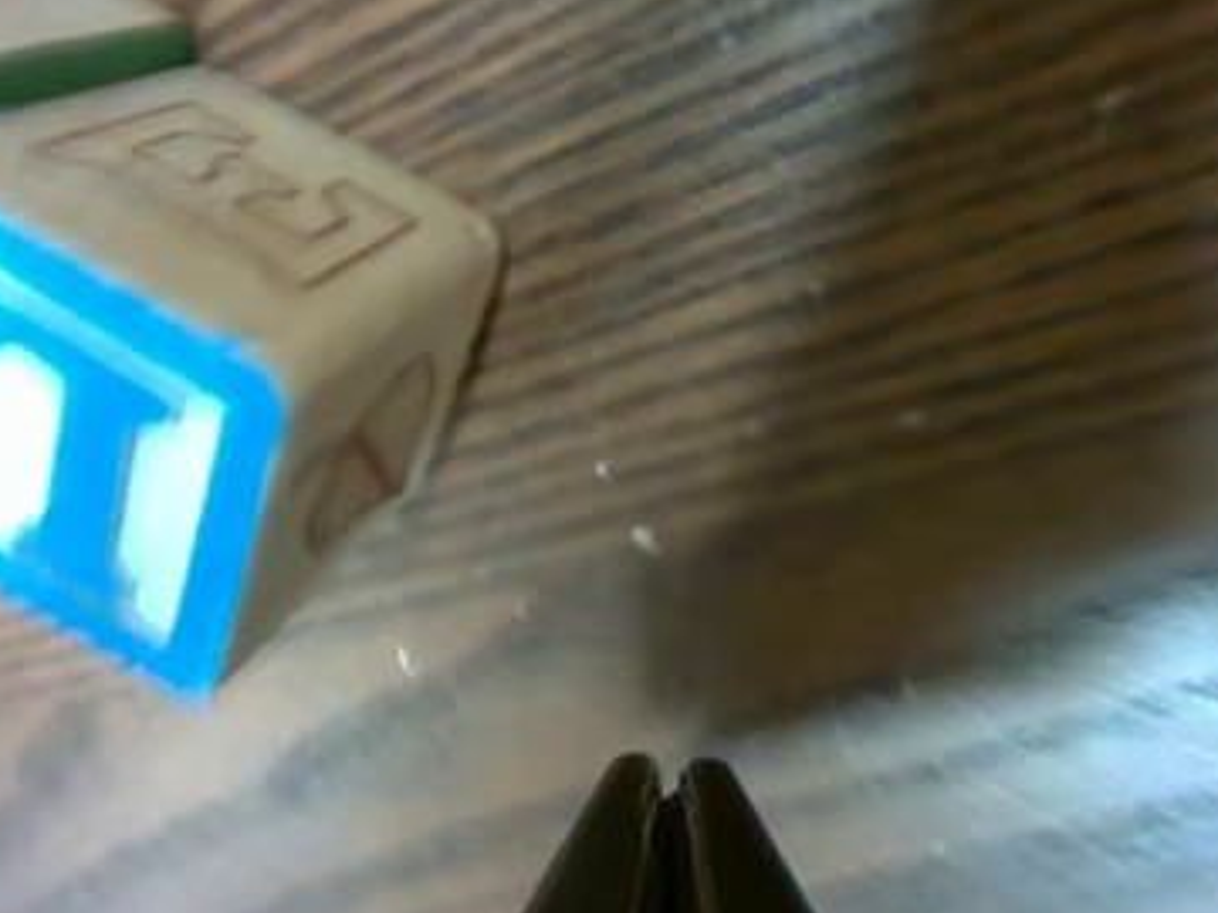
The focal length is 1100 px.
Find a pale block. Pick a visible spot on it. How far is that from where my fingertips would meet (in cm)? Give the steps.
Where the fingertips would meet: at (661, 817), depth ≈ 9.5 cm
Pale block: at (181, 289), depth ≈ 6.8 cm
Forward = object depth - fingertip depth = 6.8 - 9.5 = -2.7 cm
Right of the fingertips ≈ -3.0 cm
Down from the fingertips ≈ -4.3 cm
Total distance = √(forward² + right² + down²) = √((-2.7)² + (-3.0)² + (-4.3)²) = 5.9 cm
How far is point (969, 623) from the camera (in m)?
0.091
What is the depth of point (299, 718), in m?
0.122
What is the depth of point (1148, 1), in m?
0.068
